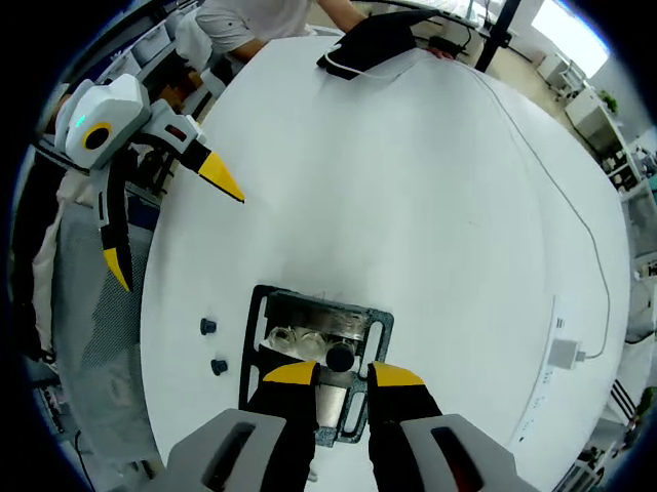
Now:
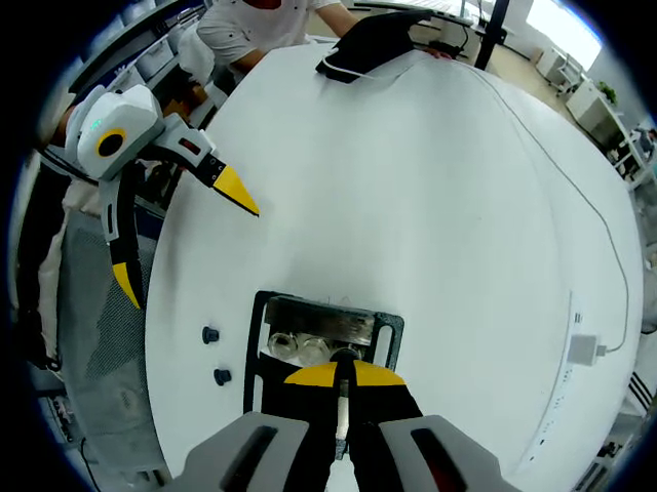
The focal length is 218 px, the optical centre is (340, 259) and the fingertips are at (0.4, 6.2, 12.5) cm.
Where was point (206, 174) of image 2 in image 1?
[192, 161]
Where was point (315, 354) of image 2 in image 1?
[313, 347]
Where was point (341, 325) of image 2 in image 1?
[336, 321]
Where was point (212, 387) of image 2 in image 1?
[209, 377]
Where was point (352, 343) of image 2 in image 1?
[346, 338]
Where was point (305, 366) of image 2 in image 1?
[303, 359]
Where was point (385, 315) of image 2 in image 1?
[376, 311]
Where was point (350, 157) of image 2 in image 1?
[346, 154]
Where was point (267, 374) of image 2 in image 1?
[263, 366]
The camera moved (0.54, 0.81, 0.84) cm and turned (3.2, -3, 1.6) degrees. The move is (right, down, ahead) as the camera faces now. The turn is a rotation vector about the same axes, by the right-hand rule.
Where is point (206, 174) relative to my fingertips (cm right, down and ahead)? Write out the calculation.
In image 1: (192, 161)
Lens distortion: too large to triangulate
Depth ≈ 14.1 cm
Right of the camera ≈ -10.7 cm
Down from the camera ≈ -6.8 cm
From the fingertips = (right, down, depth) - fingertips = (-10.7, -6.8, 14.1) - (0.4, 6.2, 12.5) = (-11.1, -13.0, 1.6) cm
Would closing now pinch that exact spot? no
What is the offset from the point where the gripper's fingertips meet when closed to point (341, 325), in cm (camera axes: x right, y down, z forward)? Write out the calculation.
In image 1: (336, 321)
Lens distortion: small
Without the rotation = (336, 321) rotated by (-3.2, 3, -1.6) degrees = (349, 334)
Shift in y = 334 - 325 = 9 px, too small to triangulate
Depth ≈ 14.4 cm
Right of the camera = (x - centre x) * depth / focal length = (341 - 340) * 14.4 / 218 = 0.1 cm
Down from the camera = (y - centre y) * depth / focal length = (325 - 259) * 14.4 / 218 = 4.4 cm
From the fingertips = (right, down, depth) - fingertips = (0.1, 4.4, 14.4) - (0.4, 6.2, 12.5) = (-0.3, -1.8, 1.9) cm
Would closing now pinch that exact spot? no
